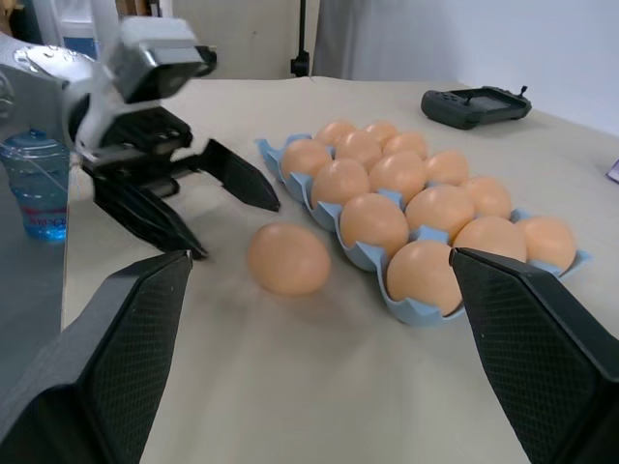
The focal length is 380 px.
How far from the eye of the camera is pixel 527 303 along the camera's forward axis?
2.77 inches

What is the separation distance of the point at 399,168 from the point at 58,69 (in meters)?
0.241

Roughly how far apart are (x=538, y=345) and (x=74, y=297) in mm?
217

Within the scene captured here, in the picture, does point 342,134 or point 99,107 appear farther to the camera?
point 342,134

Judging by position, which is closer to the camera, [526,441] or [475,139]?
[526,441]

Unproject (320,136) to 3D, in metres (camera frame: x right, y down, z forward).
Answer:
(0.016, -0.088, 0.358)

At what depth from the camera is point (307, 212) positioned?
1.072 ft

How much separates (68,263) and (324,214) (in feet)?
0.533

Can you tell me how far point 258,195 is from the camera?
0.274 m

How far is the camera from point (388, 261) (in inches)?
8.72

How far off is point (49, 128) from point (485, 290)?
0.924 feet

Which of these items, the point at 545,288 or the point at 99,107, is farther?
the point at 99,107

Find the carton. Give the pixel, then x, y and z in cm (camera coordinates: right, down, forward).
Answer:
[379, 264], at (4.3, 1.9, 21.5)

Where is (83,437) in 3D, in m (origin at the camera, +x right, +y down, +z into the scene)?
(-0.032, 0.031, 0.055)

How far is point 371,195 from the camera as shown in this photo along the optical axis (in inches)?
9.53

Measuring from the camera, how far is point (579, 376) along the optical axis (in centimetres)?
5.8

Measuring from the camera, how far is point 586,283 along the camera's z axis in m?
0.281

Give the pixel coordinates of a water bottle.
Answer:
[38, 185]

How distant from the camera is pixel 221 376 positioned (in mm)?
186
